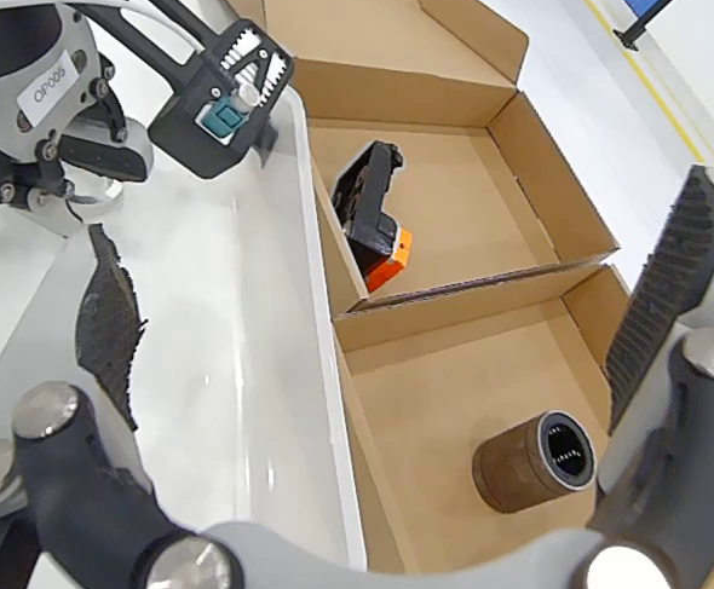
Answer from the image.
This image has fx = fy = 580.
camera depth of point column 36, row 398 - 87 millimetres
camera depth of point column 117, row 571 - 72 millimetres
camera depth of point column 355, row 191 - 428 millimetres
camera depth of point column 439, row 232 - 530 millimetres
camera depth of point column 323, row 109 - 513 millimetres
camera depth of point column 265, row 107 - 244 millimetres
